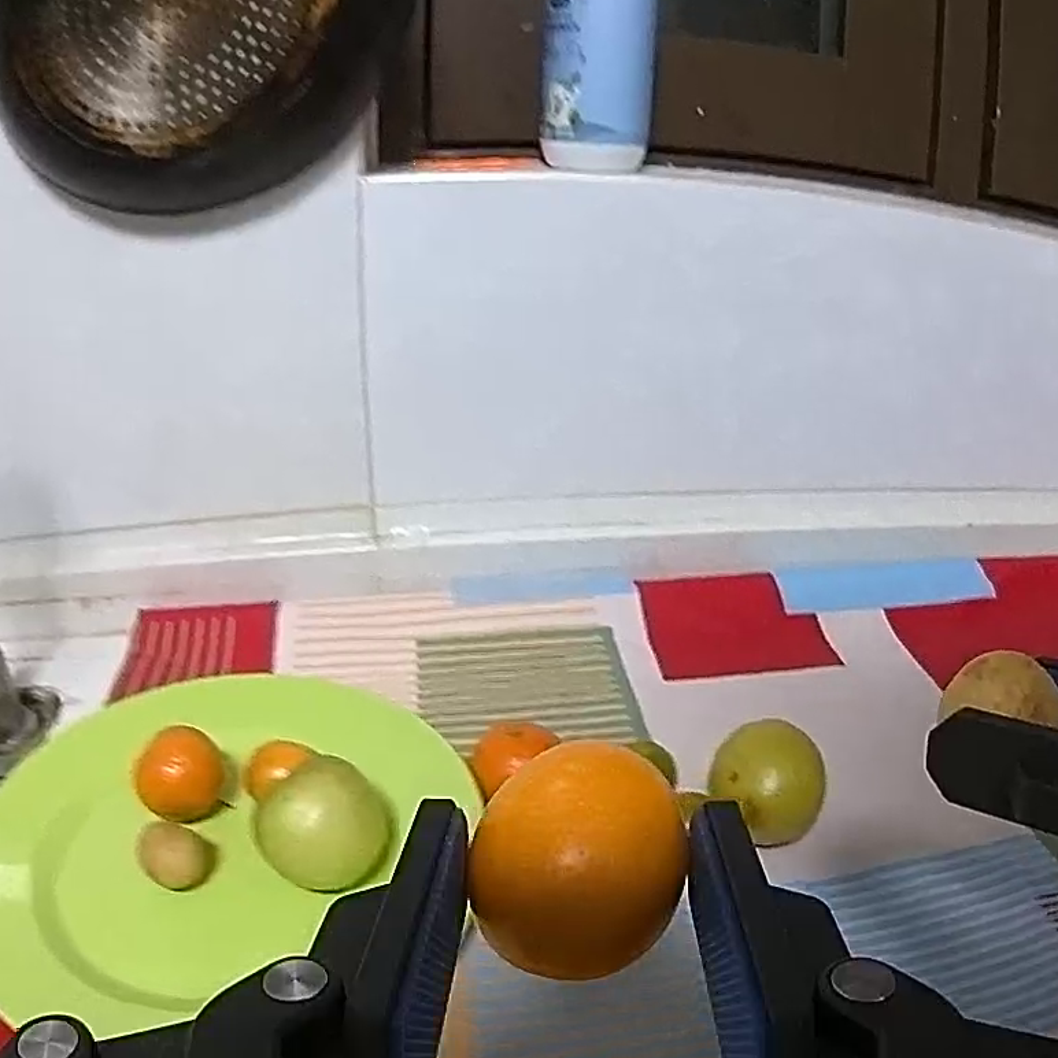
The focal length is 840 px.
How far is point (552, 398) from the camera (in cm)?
46.1
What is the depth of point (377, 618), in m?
0.463
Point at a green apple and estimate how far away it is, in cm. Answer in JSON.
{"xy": [324, 825], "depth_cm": 28.1}
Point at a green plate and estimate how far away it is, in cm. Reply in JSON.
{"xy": [56, 912], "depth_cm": 26.5}
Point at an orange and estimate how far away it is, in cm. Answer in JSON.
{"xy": [574, 868], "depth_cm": 11.1}
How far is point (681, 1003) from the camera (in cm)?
26.5
